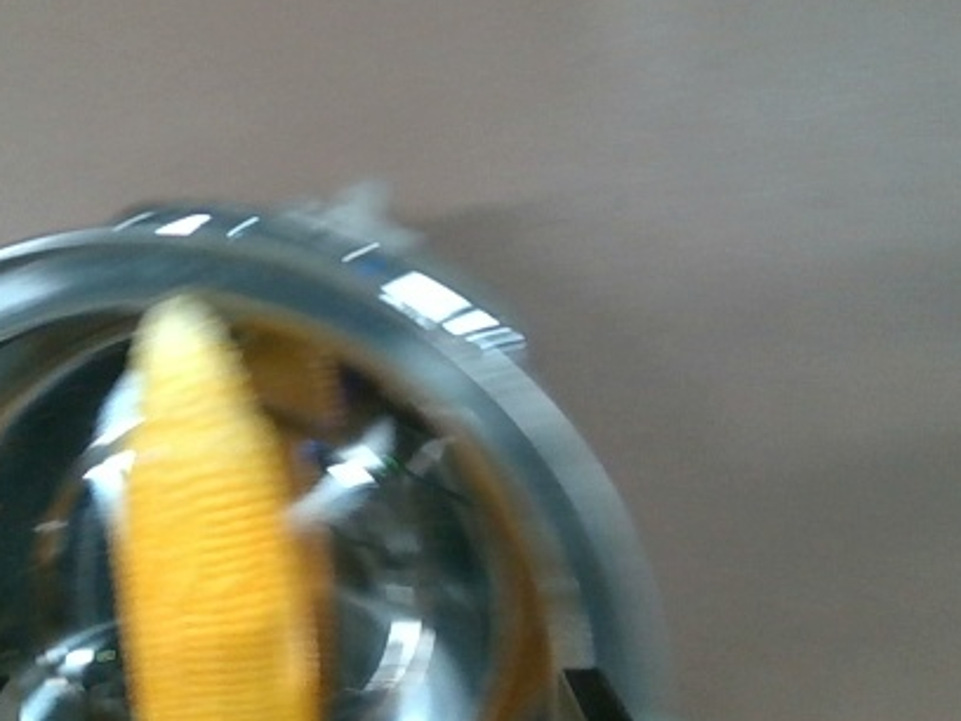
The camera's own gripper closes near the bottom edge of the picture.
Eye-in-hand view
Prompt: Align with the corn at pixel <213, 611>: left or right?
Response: left

